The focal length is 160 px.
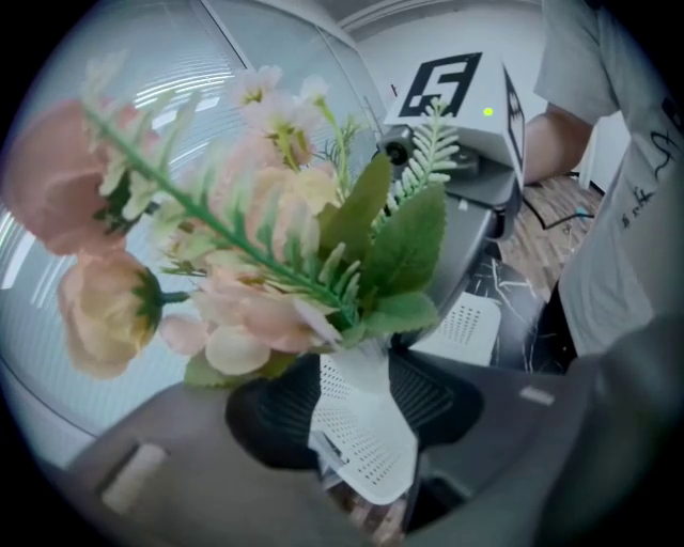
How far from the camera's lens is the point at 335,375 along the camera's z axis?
33.2 cm

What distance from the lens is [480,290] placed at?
422mm

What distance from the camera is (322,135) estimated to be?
0.616m

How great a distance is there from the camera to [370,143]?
41.43 inches

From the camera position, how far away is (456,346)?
34.7 centimetres

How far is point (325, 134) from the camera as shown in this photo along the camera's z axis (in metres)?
0.635
